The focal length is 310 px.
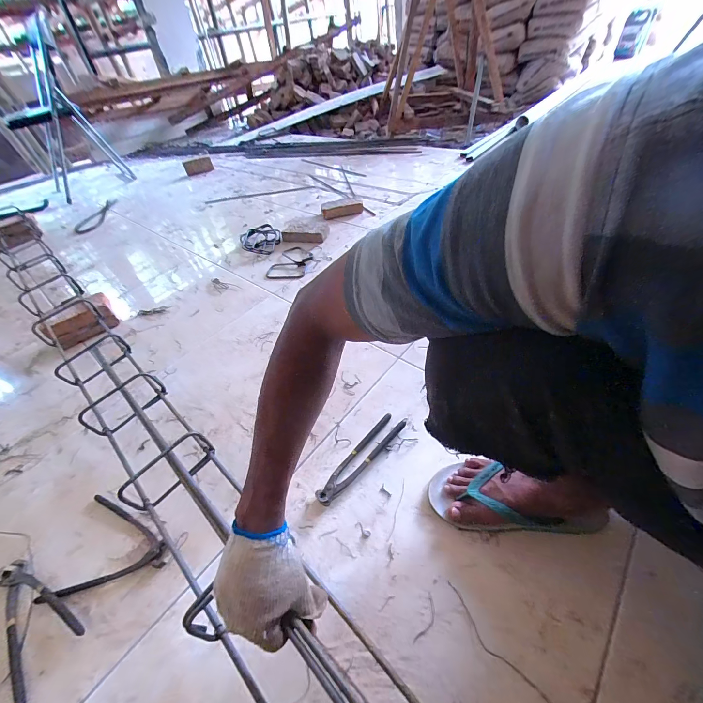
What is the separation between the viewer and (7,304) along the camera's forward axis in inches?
41.79

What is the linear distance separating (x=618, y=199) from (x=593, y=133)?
0.098ft

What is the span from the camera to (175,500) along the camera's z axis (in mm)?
588

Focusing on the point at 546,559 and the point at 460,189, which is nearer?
the point at 460,189

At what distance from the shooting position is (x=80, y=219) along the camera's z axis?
4.576 ft

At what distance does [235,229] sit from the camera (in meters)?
1.300

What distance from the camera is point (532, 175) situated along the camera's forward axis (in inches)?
5.20

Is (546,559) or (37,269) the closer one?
(546,559)

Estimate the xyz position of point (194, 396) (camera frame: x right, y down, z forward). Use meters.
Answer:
(-0.384, 0.110, 0.759)

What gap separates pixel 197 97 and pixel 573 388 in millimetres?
2504

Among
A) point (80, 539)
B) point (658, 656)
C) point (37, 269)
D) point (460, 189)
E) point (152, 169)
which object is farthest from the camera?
point (152, 169)

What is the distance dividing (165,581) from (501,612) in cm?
51.9

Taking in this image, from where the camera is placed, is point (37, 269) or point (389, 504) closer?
point (389, 504)

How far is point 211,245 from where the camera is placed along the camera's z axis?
122.4 cm

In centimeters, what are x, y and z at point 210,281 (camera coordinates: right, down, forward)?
(-48.8, -24.2, 107.2)

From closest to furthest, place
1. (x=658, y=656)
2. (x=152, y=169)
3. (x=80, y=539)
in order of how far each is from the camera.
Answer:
(x=658, y=656)
(x=80, y=539)
(x=152, y=169)

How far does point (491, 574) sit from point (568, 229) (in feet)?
1.732

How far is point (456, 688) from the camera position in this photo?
0.389 meters

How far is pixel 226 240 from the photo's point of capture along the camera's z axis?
123.4 centimetres

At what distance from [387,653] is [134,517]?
48.6 centimetres

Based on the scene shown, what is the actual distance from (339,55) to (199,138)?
104.6cm

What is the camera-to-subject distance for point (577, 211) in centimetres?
12.0

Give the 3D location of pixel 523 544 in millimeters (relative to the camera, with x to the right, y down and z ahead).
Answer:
(265, 298, 479)
